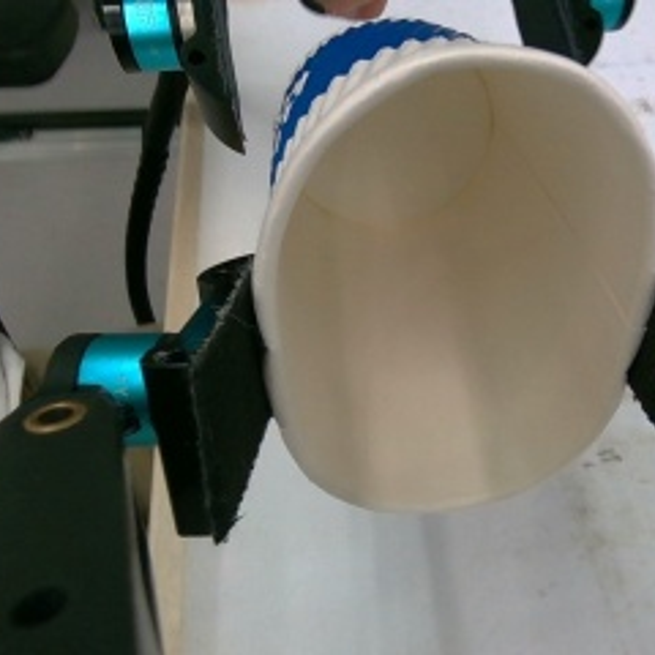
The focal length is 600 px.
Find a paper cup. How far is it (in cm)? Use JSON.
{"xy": [459, 257], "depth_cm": 15.2}
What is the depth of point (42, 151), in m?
1.352
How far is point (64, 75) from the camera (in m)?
1.548
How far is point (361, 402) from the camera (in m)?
0.116
